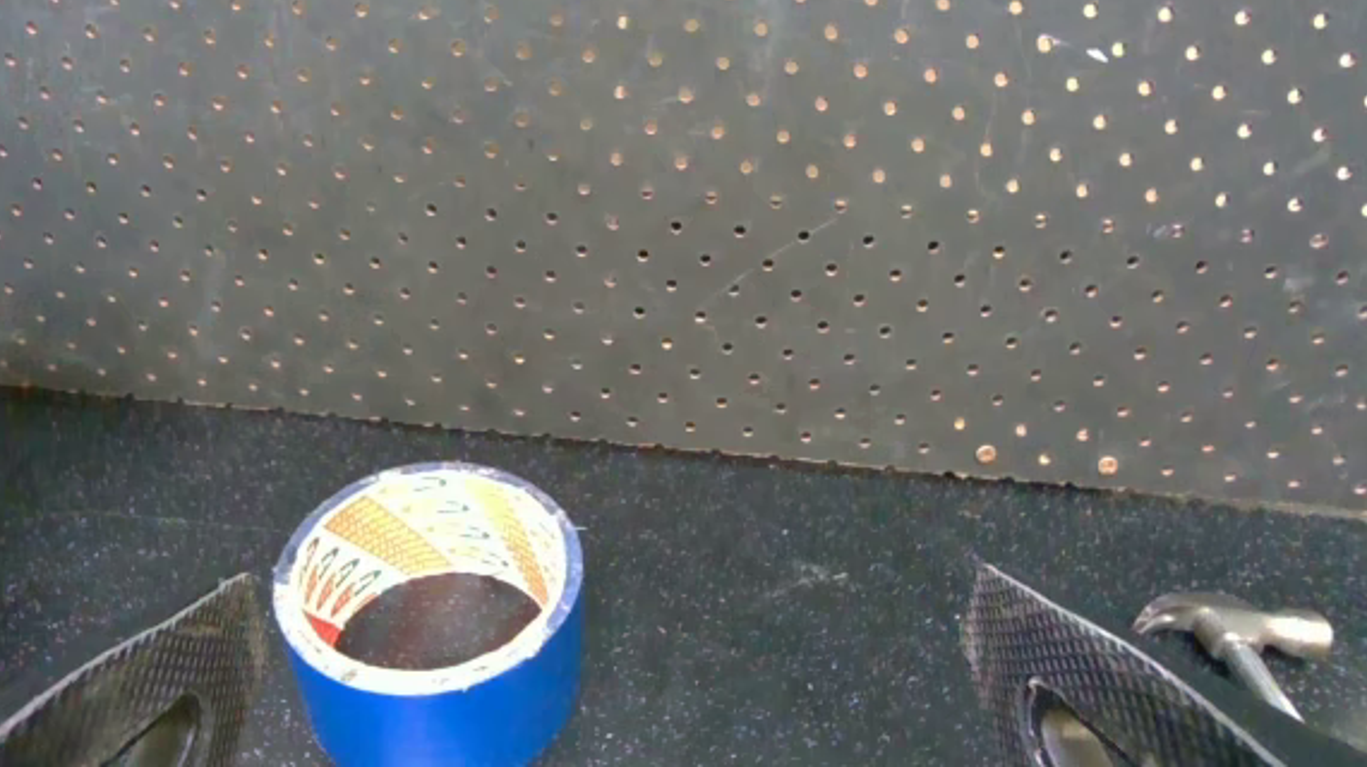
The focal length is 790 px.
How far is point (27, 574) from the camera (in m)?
0.289
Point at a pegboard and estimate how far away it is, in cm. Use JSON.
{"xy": [828, 183], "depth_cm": 30.3}
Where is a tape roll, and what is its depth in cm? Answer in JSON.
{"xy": [430, 518], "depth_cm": 27.7}
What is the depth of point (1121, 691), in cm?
7.1
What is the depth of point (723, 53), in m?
0.291
